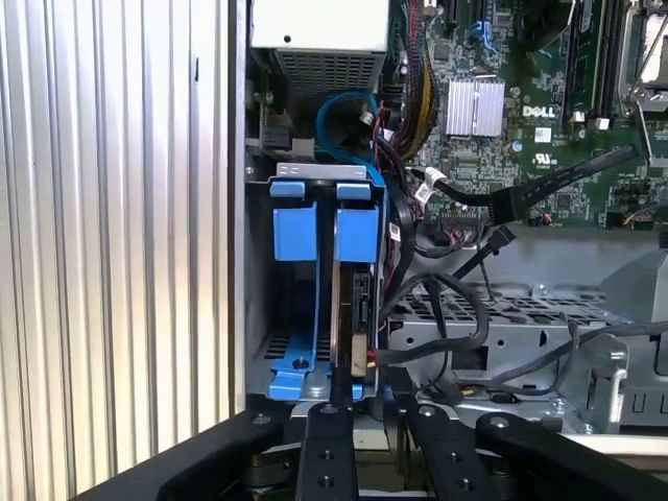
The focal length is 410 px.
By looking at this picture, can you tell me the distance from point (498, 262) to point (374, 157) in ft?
0.569

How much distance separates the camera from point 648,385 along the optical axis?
0.902ft

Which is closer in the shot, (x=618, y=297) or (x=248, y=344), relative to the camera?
(x=248, y=344)

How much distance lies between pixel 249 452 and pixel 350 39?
17.0 cm

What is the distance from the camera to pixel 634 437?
0.695 ft

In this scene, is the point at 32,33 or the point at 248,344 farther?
the point at 32,33

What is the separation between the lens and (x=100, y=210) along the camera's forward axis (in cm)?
35.8

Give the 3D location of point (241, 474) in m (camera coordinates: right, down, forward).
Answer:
(-0.024, 0.055, 0.103)

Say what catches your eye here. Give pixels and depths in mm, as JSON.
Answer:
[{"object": "disk", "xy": [350, 312], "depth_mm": 216}]

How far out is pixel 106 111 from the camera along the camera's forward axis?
348 mm

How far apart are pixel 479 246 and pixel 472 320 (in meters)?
0.075

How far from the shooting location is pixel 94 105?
0.347m

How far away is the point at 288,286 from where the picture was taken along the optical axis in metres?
0.357

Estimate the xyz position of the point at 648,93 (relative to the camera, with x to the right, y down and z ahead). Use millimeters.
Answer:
(249, -128, 324)

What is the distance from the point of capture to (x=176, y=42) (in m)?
0.343

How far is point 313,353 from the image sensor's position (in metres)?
0.251

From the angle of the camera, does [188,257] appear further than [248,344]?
Yes

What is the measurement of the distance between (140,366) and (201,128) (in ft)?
0.724
